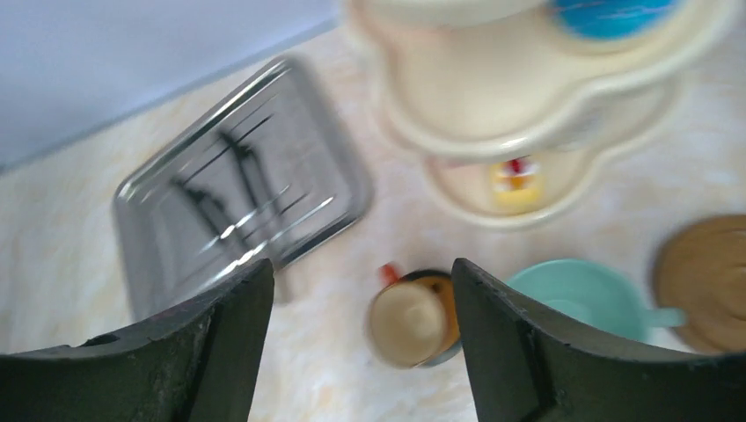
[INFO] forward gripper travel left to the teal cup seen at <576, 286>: 2.3 inches
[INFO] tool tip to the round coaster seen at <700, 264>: 11.0 inches
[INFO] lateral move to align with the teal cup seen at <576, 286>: right by 6.1 inches
